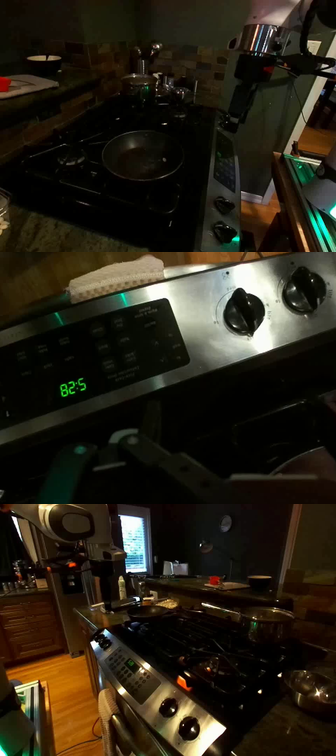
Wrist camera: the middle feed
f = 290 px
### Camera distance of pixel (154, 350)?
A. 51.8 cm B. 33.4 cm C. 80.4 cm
B

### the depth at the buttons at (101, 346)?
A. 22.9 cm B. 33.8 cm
B

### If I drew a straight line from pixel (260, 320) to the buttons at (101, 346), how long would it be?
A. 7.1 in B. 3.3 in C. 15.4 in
A

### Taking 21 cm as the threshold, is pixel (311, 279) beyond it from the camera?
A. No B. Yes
B

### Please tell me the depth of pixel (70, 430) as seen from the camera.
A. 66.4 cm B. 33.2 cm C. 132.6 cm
B

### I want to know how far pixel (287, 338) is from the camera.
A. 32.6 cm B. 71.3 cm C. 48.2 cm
A

